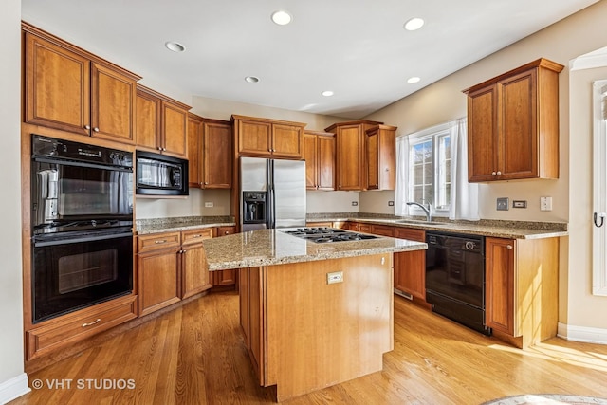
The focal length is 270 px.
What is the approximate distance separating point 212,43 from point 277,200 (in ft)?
6.64

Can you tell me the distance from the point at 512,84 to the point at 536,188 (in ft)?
3.19

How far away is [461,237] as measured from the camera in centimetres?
257

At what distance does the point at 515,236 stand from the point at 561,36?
71.7 inches

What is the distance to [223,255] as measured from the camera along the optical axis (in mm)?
1402

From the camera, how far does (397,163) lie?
4.23 meters

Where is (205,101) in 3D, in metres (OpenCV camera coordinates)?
(-1.49, -1.52, 4.10)

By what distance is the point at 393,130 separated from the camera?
428 centimetres

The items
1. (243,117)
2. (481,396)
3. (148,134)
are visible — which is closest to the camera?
(481,396)

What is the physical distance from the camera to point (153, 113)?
2.99 metres

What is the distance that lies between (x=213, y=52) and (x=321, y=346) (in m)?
2.94

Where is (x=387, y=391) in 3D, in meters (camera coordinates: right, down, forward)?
(0.52, 1.16, 1.66)

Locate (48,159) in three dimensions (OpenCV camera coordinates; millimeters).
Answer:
(-1820, -305, 1937)

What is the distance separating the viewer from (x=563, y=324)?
233 cm

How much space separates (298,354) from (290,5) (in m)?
2.52

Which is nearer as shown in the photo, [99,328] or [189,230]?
[99,328]

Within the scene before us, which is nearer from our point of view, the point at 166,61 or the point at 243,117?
the point at 166,61

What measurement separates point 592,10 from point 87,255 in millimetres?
4517

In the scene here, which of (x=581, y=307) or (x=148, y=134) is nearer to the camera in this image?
(x=581, y=307)

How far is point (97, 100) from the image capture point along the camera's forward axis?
227cm

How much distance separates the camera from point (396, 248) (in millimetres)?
1625

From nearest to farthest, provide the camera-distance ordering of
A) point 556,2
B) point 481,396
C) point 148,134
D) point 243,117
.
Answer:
point 481,396, point 556,2, point 148,134, point 243,117

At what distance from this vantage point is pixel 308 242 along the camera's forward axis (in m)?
1.84
